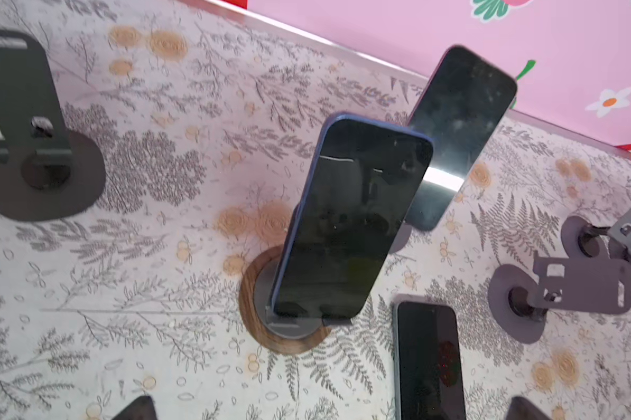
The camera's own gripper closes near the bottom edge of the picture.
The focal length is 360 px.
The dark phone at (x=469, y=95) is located 284 millimetres from the end effector's fingertips.
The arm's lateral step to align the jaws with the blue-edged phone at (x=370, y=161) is 24 millimetres right.
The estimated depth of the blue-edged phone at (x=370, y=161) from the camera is 208 millimetres.
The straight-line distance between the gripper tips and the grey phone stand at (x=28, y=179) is 325 millimetres.
